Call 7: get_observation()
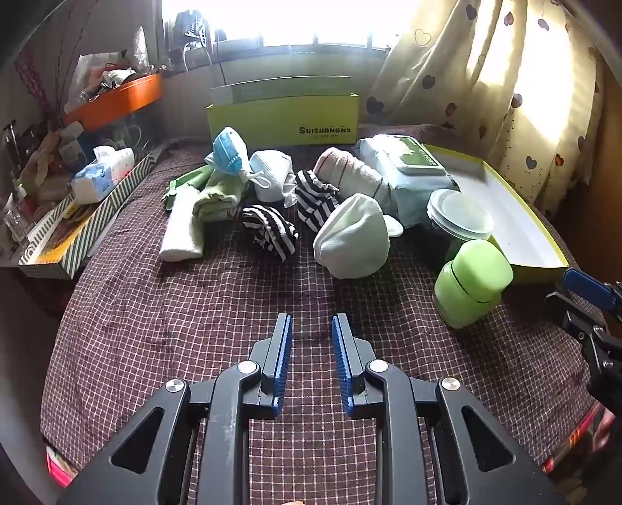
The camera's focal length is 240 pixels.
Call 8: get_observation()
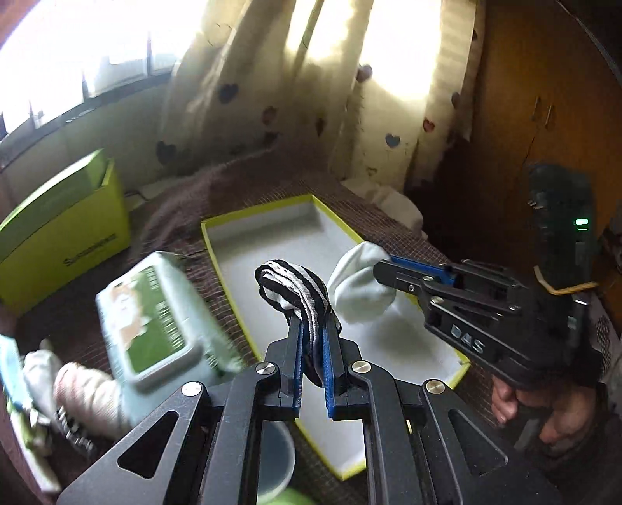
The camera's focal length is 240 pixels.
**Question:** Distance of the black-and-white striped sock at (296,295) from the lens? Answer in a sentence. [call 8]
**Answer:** The black-and-white striped sock at (296,295) appears at a camera distance of 125 mm.

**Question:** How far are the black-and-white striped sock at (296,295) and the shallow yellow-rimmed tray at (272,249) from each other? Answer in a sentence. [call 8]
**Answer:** The segment joining the black-and-white striped sock at (296,295) and the shallow yellow-rimmed tray at (272,249) has a length of 163 mm.

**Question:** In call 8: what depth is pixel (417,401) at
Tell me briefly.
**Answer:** The distance from the camera to pixel (417,401) is 63 mm.

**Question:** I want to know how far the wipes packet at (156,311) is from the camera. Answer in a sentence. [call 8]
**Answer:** The estimated depth of the wipes packet at (156,311) from the camera is 142 mm.

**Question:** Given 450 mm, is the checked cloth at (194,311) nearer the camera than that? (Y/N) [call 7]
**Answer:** Y

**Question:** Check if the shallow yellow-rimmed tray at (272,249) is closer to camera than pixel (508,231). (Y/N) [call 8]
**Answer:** Y

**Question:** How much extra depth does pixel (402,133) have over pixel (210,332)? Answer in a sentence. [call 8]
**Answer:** Subtracting the depth of pixel (210,332) from that of pixel (402,133) gives 470 mm.

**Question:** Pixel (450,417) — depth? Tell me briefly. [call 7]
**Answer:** Along the camera's viewing axis, pixel (450,417) is 50 mm out.

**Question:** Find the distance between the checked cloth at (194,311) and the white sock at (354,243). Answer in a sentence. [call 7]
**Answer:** The straight-line distance between the checked cloth at (194,311) and the white sock at (354,243) is 145 mm.

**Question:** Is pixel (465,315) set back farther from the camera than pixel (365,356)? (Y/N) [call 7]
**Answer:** Y

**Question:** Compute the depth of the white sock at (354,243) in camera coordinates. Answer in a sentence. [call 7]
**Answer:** The white sock at (354,243) is at a depth of 179 mm.

